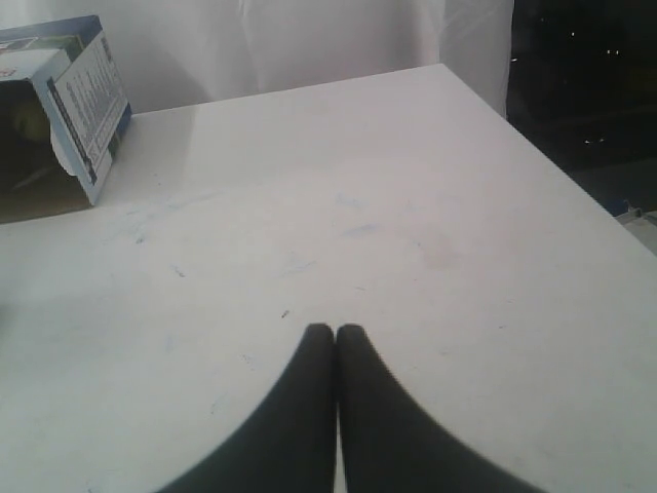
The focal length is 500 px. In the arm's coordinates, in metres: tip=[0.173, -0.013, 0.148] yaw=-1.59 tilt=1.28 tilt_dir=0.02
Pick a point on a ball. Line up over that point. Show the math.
Ball: at (32, 124)
Going straight down, the gripper lands: below the image
Offset right in the image ≈ -0.262 m
Offset up in the image ≈ 0.331 m
Image right, in the arm's axes = (cos(yaw), sin(yaw)) = (cos(-1.59), sin(-1.59)) = (-0.019, -1.000)
Image up, in the arm's axes = (-sin(yaw), cos(yaw)) = (1.000, -0.019)
Move = offset right × image right + offset up × image up = -0.262 × (-0.019, -1.000) + 0.331 × (1.000, -0.019) = (0.336, 0.256) m
Target = tip + move = (0.173, -0.013) + (0.336, 0.256) = (0.509, 0.243) m
Distance to move = √(0.336² + 0.256²) = 0.422 m
Already lined up (within 0.02 m)? 0.422 ≥ 0.02, so no
